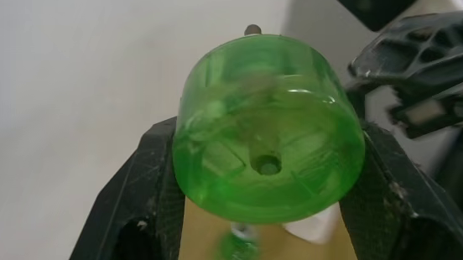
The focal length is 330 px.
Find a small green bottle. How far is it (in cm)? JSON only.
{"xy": [268, 146], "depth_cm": 6.8}
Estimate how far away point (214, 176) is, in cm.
7.2
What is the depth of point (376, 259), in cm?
6.6
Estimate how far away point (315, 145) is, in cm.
6.8
